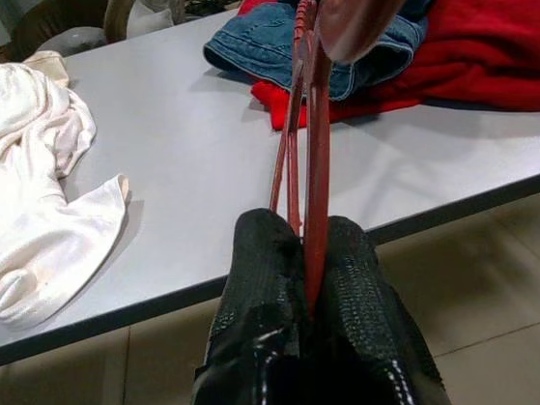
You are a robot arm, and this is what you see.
Q1. how far between point (354, 50) and point (497, 335)
(A) 99.0 cm (B) 68.3 cm (C) 47.1 cm
A1. A

Q2. Is point (354, 39) less than 13 cm away from where the picture was taken?
(A) No (B) Yes
A2. B

Q3. In this picture, how far from the camera is point (497, 335)?
(A) 85.9 cm (B) 140.8 cm
A3. A

Q4. Hey, which is nearer the camera, point (417, 88) or point (42, 118)?
(A) point (42, 118) (B) point (417, 88)
A4. B

